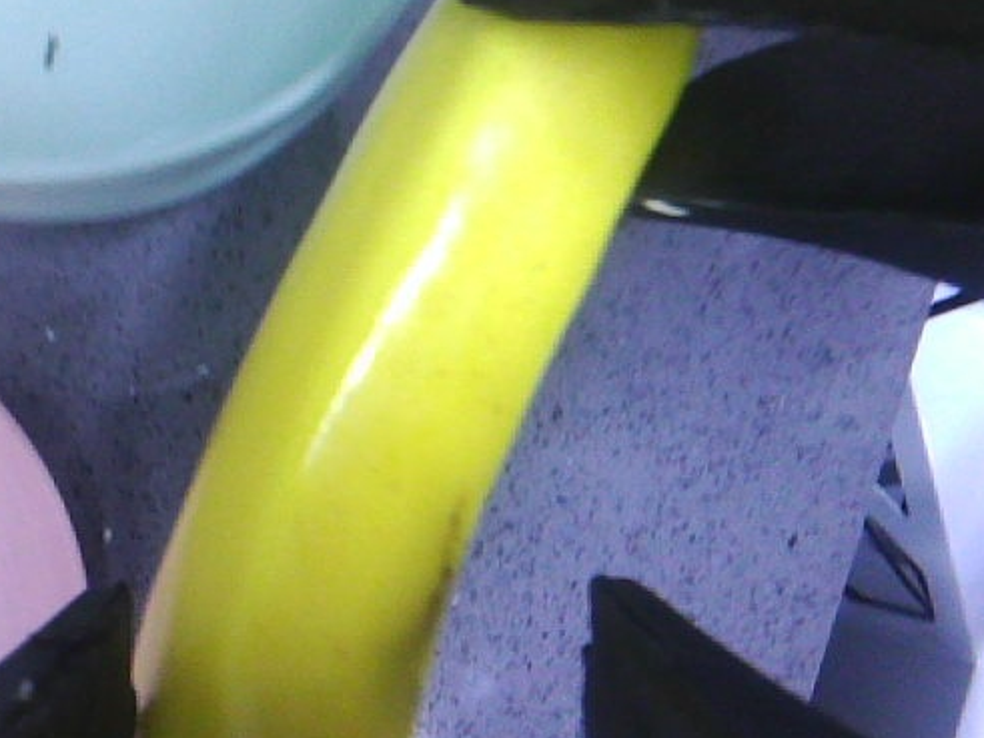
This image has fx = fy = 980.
Left or right of the gripper: the banana?
For the banana, it's right.
you're the gripper. is the bowl at (41,99) less than 5.5 inches from your fingertips? Yes or no?
no
on the wrist cam picture how far up or down is the banana from where the fingers aim
Estimate: 1.9 inches up.
